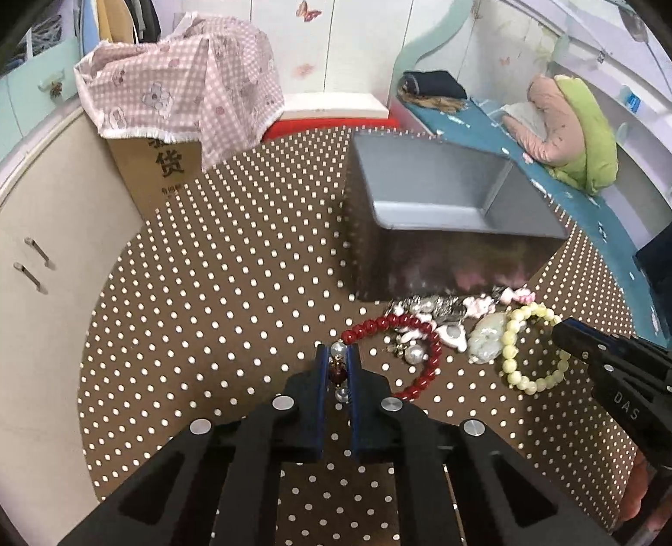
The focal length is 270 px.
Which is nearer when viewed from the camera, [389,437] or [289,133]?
[389,437]

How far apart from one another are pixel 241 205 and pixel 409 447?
0.707ft

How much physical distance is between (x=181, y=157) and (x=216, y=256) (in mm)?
783

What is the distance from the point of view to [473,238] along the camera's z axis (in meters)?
0.125

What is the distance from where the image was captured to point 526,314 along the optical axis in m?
0.153

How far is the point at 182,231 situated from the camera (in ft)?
0.649

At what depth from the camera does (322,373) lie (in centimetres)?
9.6

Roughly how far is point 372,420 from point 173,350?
134 millimetres

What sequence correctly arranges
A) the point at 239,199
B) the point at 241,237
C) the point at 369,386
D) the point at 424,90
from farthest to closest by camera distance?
1. the point at 424,90
2. the point at 239,199
3. the point at 241,237
4. the point at 369,386

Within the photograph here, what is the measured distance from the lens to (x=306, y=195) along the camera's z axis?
228mm

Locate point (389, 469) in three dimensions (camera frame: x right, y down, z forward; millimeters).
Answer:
(29, 105, 114)

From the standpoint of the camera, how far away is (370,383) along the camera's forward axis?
0.293 feet

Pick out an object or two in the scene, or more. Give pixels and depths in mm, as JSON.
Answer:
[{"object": "pink checked cloth", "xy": [182, 85], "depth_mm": 492}, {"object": "cardboard box", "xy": [164, 168], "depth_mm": 736}]

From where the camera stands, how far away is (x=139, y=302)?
0.518ft

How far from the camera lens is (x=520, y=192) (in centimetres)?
16.7

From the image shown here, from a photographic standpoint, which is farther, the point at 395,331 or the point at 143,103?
the point at 143,103

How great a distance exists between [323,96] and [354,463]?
1523 millimetres

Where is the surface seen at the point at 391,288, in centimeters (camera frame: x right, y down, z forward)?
(3.3, 0.9, 15.8)
